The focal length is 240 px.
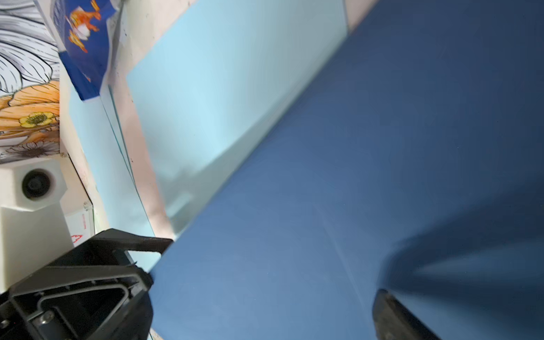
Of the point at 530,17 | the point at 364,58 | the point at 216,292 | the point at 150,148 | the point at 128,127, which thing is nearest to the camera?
the point at 530,17

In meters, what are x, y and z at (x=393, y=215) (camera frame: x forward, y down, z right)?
(0.097, 0.017, 0.048)

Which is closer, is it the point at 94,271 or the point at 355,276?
the point at 355,276

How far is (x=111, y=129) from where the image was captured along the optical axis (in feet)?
0.988

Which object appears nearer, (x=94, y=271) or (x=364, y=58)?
(x=364, y=58)

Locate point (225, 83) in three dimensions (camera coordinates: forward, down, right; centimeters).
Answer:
(13.5, -4.7, -2.8)

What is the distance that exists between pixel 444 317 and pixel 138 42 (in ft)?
0.821

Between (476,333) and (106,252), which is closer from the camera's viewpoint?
(476,333)

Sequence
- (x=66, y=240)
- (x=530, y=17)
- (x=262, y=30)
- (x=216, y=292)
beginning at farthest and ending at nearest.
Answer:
(x=66, y=240) > (x=216, y=292) > (x=262, y=30) > (x=530, y=17)

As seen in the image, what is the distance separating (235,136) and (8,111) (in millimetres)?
554

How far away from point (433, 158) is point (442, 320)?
0.202 feet

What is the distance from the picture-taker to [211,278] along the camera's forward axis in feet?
0.478

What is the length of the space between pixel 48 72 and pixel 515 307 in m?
0.599

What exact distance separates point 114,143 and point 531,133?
37.6 centimetres

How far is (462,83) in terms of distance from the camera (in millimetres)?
73

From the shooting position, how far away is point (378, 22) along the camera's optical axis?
81 mm

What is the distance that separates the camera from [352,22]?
86mm

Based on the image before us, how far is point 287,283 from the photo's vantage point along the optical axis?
128 mm

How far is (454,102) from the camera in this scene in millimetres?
76

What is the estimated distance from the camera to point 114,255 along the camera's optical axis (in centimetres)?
19.5

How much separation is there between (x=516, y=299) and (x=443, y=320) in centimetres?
2.6

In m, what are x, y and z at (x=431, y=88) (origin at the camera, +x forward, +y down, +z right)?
(0.078, -0.025, 0.051)

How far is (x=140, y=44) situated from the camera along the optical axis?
0.185 m
